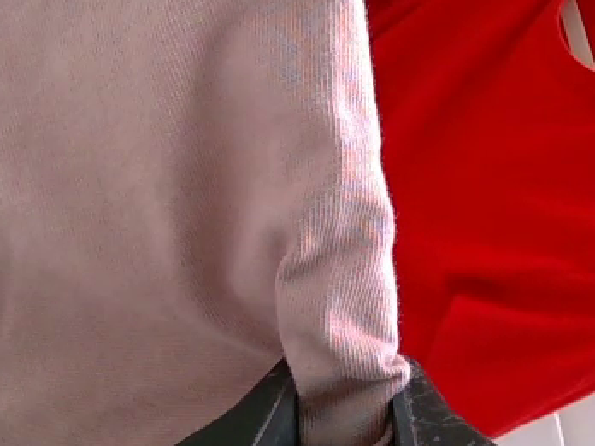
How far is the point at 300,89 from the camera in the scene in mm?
124

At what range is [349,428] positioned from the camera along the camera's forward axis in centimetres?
11.1

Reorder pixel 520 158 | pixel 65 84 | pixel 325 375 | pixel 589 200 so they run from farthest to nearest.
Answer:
pixel 520 158
pixel 589 200
pixel 65 84
pixel 325 375

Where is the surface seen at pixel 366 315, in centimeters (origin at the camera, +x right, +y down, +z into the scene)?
(1.2, 1.6, 11.3)

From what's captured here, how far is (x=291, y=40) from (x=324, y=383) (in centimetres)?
6.2

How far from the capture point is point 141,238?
156mm

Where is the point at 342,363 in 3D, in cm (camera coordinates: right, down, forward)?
(0.8, 2.3, 10.9)

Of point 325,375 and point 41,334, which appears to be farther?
point 41,334

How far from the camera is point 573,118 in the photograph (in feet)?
1.718

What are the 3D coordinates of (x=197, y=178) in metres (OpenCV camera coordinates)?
(-0.021, -0.009, 0.149)

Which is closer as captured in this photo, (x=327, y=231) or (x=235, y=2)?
(x=327, y=231)

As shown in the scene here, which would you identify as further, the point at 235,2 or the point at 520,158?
the point at 520,158

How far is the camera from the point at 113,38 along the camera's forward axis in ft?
0.508

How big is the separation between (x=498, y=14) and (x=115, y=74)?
19.96 inches

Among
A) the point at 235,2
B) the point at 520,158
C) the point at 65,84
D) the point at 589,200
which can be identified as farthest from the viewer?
the point at 520,158

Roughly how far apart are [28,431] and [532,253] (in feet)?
1.366

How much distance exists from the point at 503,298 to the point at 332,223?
1.377ft

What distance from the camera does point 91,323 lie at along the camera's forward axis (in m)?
0.163

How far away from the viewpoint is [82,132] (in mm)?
160

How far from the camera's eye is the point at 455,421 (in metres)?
0.098

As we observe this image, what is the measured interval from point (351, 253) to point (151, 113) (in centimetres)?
6.2

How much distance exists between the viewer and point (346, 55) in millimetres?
123

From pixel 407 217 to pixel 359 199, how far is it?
1.591 ft
